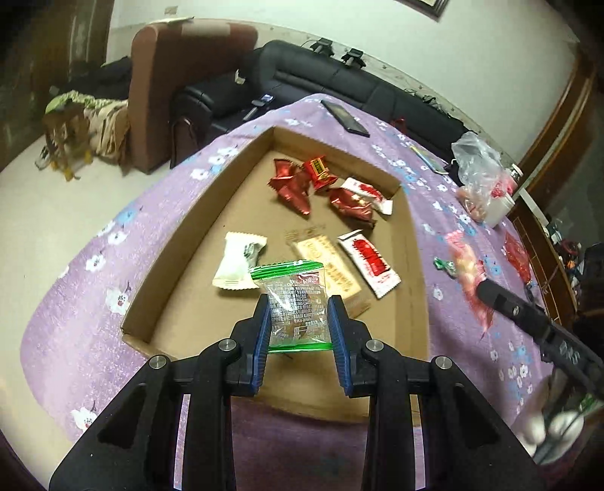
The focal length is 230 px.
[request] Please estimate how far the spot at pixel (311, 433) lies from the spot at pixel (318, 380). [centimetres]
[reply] Approximately 4 cm
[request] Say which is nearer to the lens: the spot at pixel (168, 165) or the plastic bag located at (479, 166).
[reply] The plastic bag located at (479, 166)
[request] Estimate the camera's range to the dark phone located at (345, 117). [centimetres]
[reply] Approximately 51 cm
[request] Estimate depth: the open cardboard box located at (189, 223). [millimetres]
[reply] Approximately 161 mm
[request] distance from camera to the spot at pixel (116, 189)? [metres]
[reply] Approximately 1.05 m
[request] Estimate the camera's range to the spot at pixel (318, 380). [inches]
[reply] Approximately 6 in
